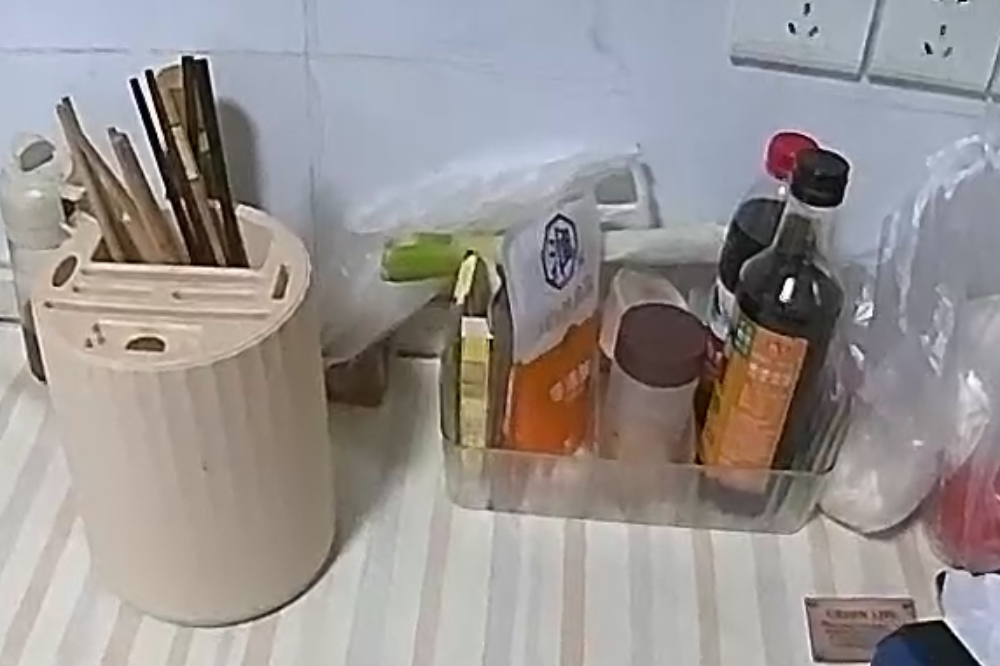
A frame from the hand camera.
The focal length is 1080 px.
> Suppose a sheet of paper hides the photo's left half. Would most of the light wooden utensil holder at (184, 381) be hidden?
yes
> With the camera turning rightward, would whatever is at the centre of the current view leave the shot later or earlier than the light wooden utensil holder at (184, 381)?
later
